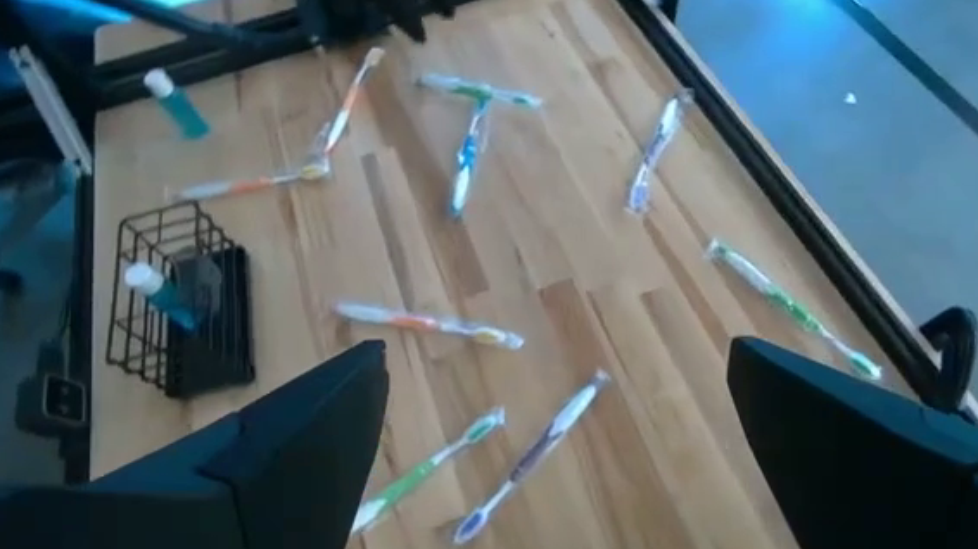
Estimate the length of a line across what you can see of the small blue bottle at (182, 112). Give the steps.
Physical span ≈ 9.3 cm
Edges: (151, 72), (201, 136)
Apparent span = √((201 − 151)² + (136 − 72)²) = 81 px
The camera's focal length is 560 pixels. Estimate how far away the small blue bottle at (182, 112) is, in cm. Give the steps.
Depth = focal length × physical span ÷ apparent span = 560 × 9.3 ÷ 81 = 64.3 cm
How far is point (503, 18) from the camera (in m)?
0.785
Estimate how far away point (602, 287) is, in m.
0.571
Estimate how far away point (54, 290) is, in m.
1.599
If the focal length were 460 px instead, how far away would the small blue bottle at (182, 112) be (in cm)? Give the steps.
Depth = focal length × physical span ÷ apparent span = 460 × 9.3 ÷ 81 = 52.8 cm
